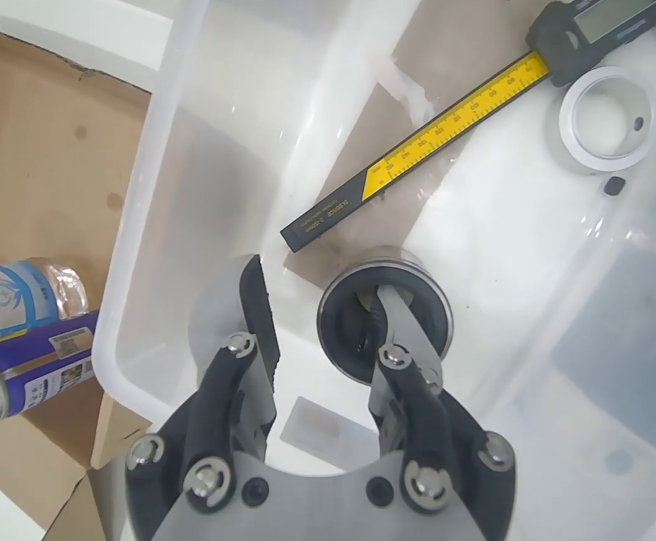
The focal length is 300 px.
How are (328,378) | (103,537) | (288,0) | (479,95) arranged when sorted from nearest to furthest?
(288,0), (479,95), (328,378), (103,537)

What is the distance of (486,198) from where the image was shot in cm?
16.3

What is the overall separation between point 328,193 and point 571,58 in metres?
0.132

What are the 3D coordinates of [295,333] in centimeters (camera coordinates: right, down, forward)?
(-2.1, 4.1, 19.3)

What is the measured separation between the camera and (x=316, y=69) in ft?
0.549

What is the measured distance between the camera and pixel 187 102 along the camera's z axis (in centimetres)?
9.6

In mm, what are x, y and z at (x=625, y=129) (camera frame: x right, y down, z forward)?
(151, -72, 145)

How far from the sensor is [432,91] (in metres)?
0.160

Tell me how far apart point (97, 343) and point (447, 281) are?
0.171 meters

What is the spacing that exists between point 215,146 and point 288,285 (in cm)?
9.5

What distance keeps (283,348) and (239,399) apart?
11.5 centimetres

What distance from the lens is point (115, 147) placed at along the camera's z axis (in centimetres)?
20.1

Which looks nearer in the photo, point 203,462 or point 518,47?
point 203,462

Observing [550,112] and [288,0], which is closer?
[288,0]

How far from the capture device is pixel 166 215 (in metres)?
0.108

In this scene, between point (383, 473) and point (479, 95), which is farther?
point (479, 95)

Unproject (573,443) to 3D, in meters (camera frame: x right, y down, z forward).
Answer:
(0.148, 0.104, 0.170)

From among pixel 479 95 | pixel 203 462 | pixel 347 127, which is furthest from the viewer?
pixel 347 127

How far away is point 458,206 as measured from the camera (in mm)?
165

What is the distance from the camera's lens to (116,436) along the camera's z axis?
0.552 ft

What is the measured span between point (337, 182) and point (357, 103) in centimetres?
4.4

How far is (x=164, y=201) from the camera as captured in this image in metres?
0.105

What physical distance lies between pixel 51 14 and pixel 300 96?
0.219 m
